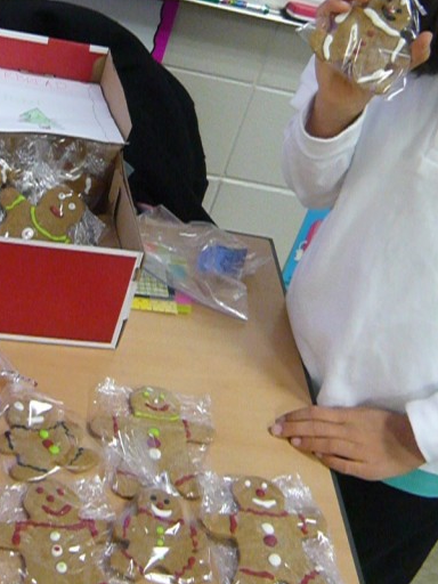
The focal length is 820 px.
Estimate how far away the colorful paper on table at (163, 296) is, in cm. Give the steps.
Edges: (131, 306), (192, 306)
True size ≈ 8.1 cm
Size in pixels = 192 - 131 = 61 px
Distance from the camera = focal length * true size / size in pixels = 820 * 8.1 / 61 = 108.9 cm
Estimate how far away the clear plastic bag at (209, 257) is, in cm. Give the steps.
Edges: (138, 216), (263, 264)
True size ≈ 19.1 cm
Size in pixels = sqrt((263 - 138)^2 + (264 - 216)^2) = 134 px
Distance from the camera = focal length * true size / size in pixels = 820 * 19.1 / 134 = 116.9 cm
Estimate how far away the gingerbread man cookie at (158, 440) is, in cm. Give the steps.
Edges: (88, 431), (214, 431)
True size ≈ 13.1 cm
Size in pixels = 214 - 88 = 126 px
Distance from the camera = focal length * true size / size in pixels = 820 * 13.1 / 126 = 85.3 cm
